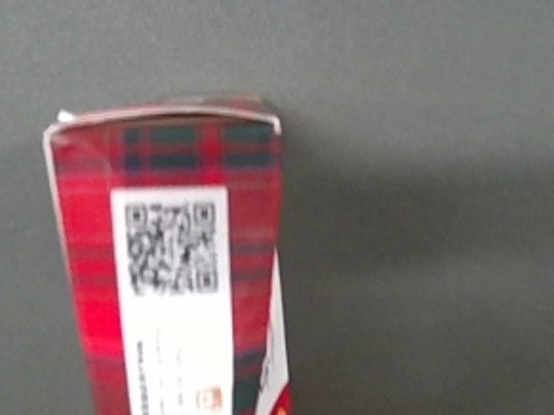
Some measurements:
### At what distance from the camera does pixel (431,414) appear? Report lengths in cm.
24.0 cm

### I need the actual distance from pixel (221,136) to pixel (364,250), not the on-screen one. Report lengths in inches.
4.4 in

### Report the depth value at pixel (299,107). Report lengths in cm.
22.3 cm

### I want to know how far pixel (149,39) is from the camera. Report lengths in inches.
8.6 in

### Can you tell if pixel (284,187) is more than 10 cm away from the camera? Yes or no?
Yes

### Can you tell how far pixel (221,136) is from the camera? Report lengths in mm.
129 mm

